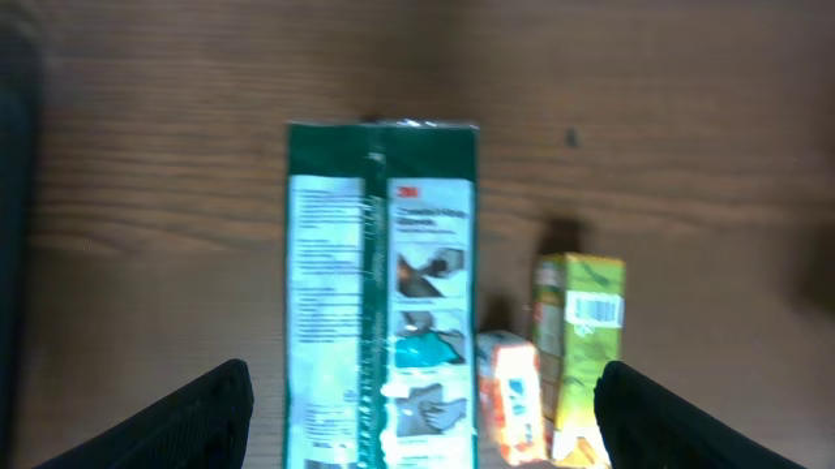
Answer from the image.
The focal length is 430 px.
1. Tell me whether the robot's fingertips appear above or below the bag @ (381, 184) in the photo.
Below.
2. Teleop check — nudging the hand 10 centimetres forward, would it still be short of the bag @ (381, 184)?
yes
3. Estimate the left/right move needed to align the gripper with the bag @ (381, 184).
2.8 centimetres to the left.
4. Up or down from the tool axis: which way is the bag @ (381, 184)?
Down.
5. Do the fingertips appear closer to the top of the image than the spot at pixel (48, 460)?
Yes.
